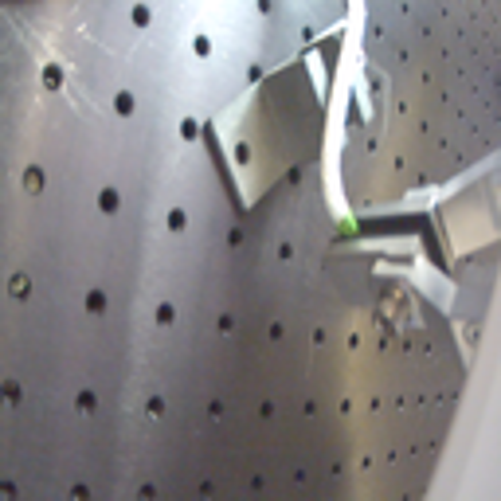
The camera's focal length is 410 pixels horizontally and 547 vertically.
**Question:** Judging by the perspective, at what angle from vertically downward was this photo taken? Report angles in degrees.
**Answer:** 35

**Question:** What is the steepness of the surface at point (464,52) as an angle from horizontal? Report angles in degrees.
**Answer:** 0

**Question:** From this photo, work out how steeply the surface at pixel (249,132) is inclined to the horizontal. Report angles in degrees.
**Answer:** 1

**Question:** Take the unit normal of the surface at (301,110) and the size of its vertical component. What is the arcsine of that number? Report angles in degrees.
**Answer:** 1

